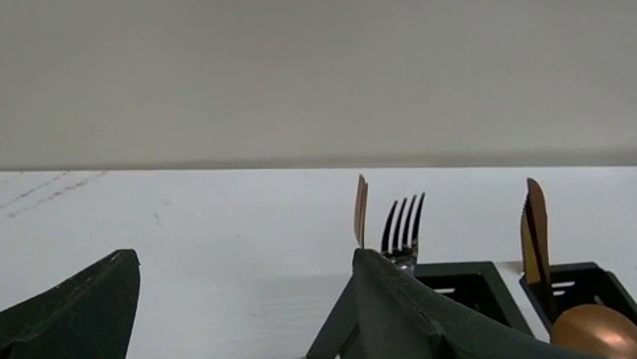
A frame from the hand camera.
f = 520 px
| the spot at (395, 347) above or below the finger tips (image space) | below |
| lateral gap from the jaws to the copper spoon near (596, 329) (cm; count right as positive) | 19.8 |
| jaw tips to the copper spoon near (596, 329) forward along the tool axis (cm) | 4.7 |
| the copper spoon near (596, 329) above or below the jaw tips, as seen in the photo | below |
